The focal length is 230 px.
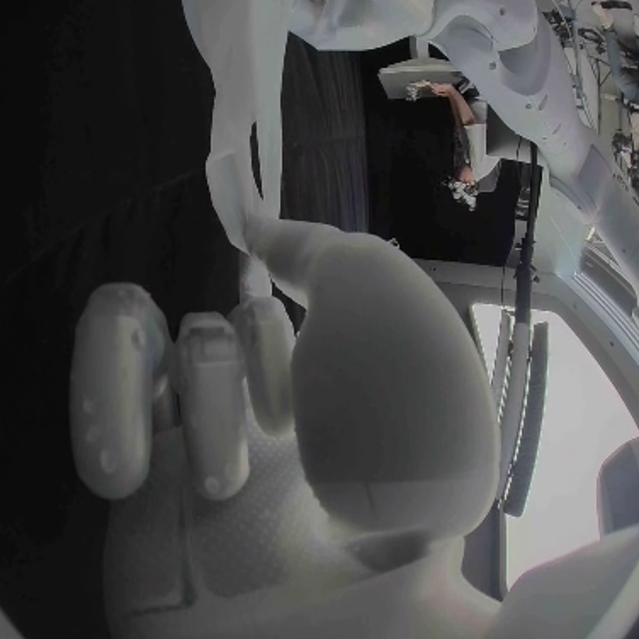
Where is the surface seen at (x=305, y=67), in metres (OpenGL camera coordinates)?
(-0.055, 1.041, -0.888)

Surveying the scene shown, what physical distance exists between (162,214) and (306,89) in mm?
999

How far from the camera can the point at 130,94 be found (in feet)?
0.805

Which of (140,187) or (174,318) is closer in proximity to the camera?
(140,187)

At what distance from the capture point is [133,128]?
0.275 metres

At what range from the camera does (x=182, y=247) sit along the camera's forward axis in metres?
0.443

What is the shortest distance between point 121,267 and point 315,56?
136.9cm

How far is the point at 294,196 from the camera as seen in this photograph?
0.967m

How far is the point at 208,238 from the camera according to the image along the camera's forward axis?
514mm

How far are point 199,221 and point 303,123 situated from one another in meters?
0.785

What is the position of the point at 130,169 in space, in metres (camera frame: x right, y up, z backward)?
(-0.350, 0.217, -0.292)

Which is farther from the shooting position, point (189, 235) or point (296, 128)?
point (296, 128)

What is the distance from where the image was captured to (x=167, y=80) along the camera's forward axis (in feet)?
1.003

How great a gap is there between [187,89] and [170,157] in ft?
0.492

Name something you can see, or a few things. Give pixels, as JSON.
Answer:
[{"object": "mask", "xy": [231, 107]}]

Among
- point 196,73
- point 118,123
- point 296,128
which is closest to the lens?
point 118,123

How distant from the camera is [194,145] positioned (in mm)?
419

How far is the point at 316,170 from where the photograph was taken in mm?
1163
